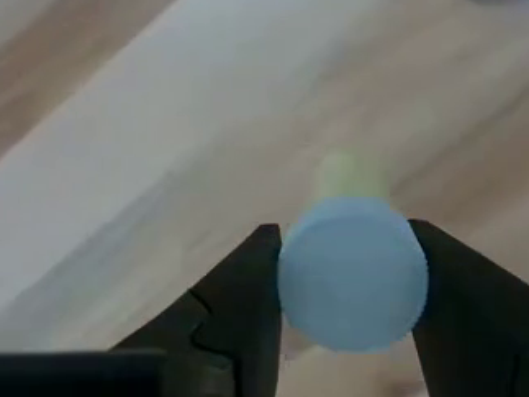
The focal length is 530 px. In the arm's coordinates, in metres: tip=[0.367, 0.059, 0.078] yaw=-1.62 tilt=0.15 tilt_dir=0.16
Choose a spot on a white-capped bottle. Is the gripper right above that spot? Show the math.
White-capped bottle: at (352, 271)
Spot straight below the gripper: (339, 248)
Gap right in the picture ≈ 0.001 m
Gap up in the picture ≈ 0.005 m, ignoring height (the point only appears below the landing spot because of the viewpoint)
Picture right, in the arm's axes = (cos(yaw), sin(yaw)) = (cos(-1.62), sin(-1.62)) = (-0.049, -0.999)
Picture up, in the arm's axes = (-sin(yaw), cos(yaw)) = (0.999, -0.049)
Move = gap right × picture right + gap up × picture up = 0.001 × (-0.049, -0.999) + 0.005 × (0.999, -0.049) = (0.005, -0.001) m
Goal = tip + move = (0.367, 0.059) + (0.005, -0.001) = (0.372, 0.058) m
Distance to move = √(0.005² + (-0.001)²) = 0.005 m
Lined up (within 0.02 m)? 0.005 < 0.02, so yes
